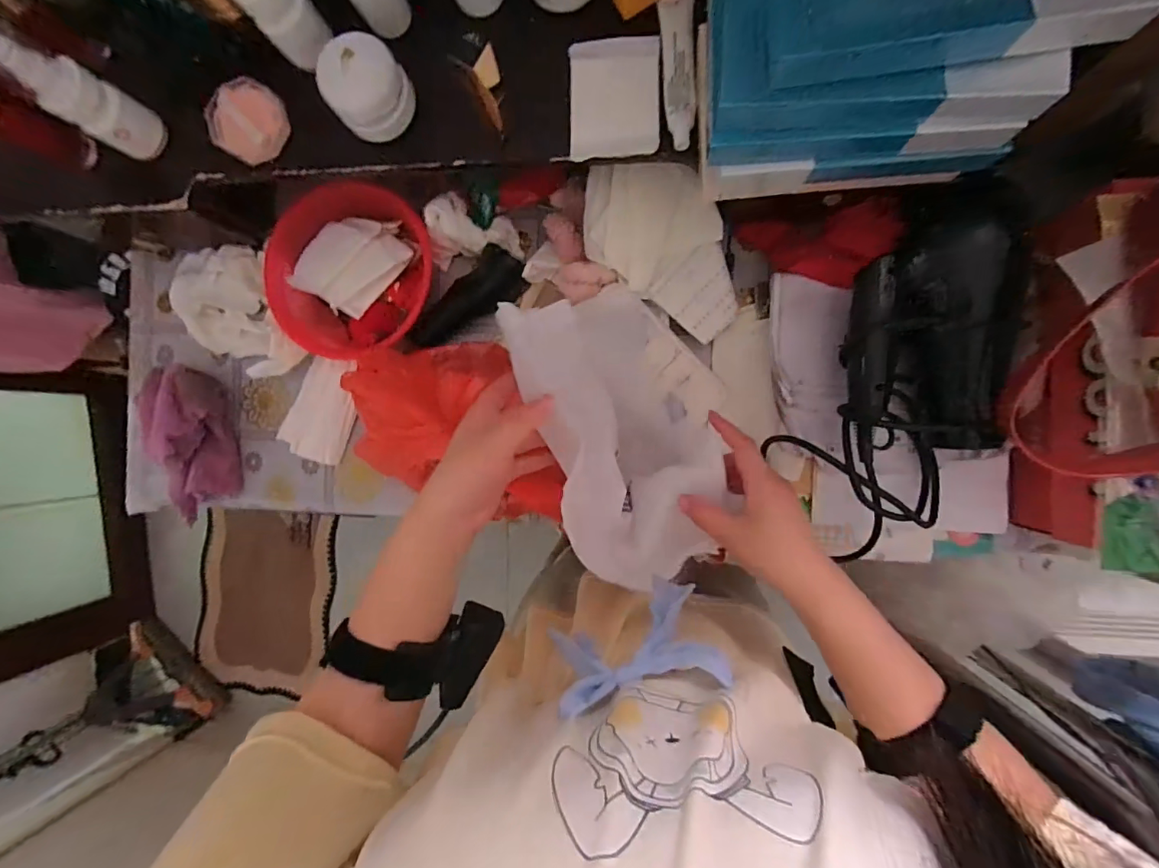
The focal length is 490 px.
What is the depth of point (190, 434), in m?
0.516
